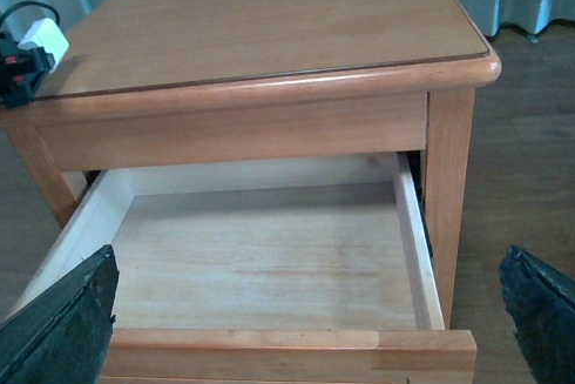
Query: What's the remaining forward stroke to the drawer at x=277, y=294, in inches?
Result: 9.5
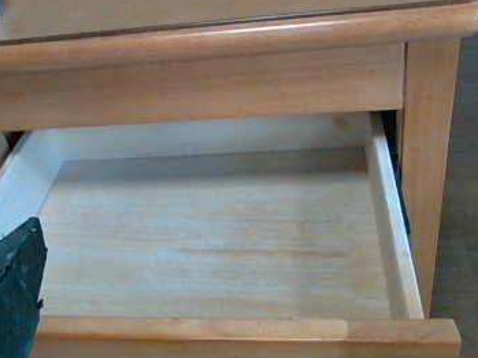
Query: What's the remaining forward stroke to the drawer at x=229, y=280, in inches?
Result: 9.3
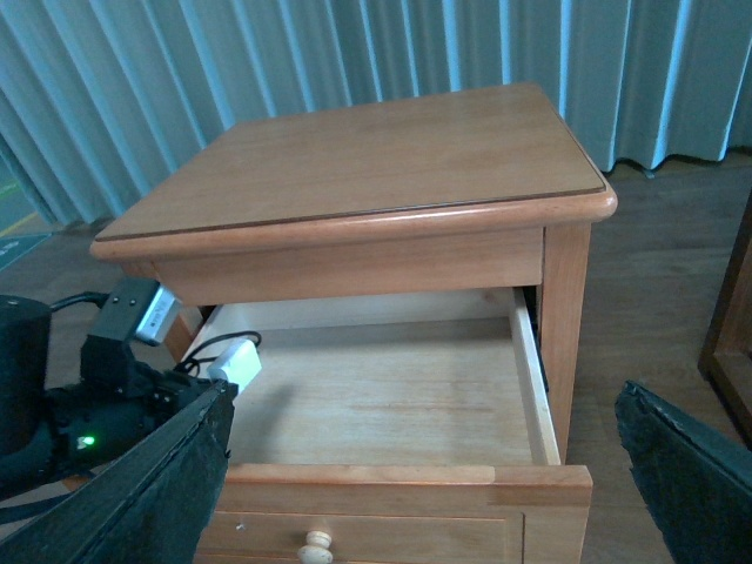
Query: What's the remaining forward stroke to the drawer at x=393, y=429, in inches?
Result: 9.5
